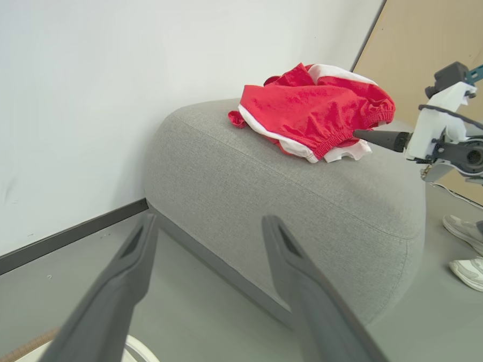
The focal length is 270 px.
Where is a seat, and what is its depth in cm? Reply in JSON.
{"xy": [301, 193], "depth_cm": 41.5}
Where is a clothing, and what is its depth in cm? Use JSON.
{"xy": [311, 106], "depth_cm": 43.3}
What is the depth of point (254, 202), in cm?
45.2
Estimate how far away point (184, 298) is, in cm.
57.3
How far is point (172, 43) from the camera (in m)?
0.532
